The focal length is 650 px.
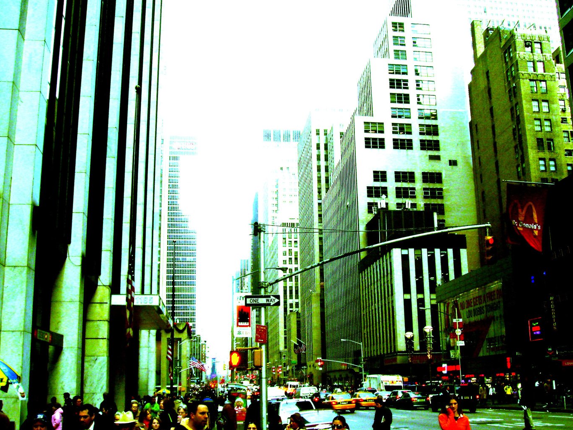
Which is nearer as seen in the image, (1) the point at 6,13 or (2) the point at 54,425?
(2) the point at 54,425

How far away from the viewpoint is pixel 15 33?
19.7 metres

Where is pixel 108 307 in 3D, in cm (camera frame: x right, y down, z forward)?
(-853, 441, 3113)

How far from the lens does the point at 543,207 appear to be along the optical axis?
135 feet

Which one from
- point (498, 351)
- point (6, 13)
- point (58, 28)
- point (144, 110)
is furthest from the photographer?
point (498, 351)

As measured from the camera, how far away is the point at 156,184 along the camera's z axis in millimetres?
61663

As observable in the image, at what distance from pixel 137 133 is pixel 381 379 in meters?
43.4

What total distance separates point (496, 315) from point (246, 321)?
214 feet

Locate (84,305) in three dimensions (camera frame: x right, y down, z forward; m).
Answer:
(-8.98, 4.01, 28.84)

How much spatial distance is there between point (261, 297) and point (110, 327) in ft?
63.8

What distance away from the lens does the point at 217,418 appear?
21.9 metres

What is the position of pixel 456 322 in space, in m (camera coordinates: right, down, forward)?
(16.65, 10.50, 63.11)

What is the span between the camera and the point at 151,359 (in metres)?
52.6

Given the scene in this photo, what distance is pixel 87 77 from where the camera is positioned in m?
28.7

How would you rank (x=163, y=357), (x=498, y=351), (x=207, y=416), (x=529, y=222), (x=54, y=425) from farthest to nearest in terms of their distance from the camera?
(x=498, y=351)
(x=163, y=357)
(x=529, y=222)
(x=54, y=425)
(x=207, y=416)

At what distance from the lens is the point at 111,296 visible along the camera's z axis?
32.3 m

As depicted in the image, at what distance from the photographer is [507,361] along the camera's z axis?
64.1m

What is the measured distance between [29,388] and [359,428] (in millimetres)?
16030

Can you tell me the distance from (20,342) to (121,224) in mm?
19787

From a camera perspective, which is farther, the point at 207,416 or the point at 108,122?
the point at 108,122

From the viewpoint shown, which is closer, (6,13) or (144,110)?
(6,13)

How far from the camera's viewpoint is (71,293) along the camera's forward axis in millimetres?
25772

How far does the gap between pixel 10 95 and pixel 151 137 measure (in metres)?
36.0
